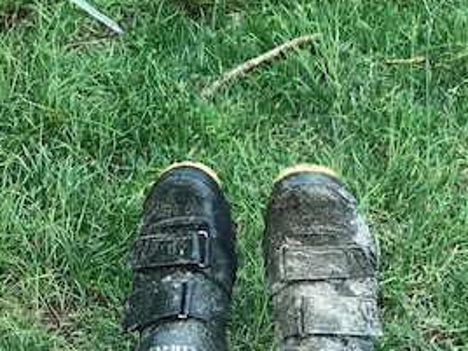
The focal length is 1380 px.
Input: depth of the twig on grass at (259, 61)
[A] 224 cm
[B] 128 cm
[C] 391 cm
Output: B
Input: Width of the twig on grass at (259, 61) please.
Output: 1 cm
